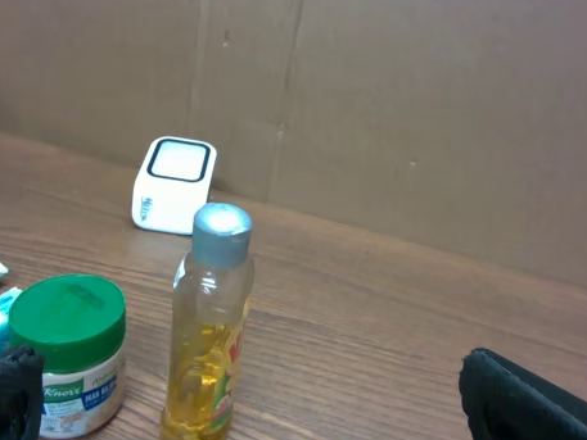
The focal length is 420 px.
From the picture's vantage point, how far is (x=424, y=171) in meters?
0.590

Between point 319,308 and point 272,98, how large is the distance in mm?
320

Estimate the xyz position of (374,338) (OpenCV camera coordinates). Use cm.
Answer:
(7.7, 11.4, 40.8)

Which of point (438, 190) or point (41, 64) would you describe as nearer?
point (438, 190)

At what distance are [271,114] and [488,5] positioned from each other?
0.300 metres

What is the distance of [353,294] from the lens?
0.471 metres

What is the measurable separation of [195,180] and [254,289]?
162 mm

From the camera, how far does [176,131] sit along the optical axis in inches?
25.79

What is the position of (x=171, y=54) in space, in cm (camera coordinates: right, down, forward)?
(-18.4, -25.0, 61.0)

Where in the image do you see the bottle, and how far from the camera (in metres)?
[212,326], 0.223 metres

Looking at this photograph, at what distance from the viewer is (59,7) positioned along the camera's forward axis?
24.66 inches

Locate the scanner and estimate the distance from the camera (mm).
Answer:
(175,182), 499 mm

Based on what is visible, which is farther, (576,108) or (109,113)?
(109,113)

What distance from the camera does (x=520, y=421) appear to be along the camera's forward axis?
7.8 cm

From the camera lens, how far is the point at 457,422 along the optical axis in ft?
1.100

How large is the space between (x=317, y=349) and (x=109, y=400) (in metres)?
0.183

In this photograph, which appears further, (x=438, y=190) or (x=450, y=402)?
(x=438, y=190)

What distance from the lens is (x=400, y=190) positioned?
0.608m

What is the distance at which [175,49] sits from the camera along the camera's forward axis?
1.989 ft
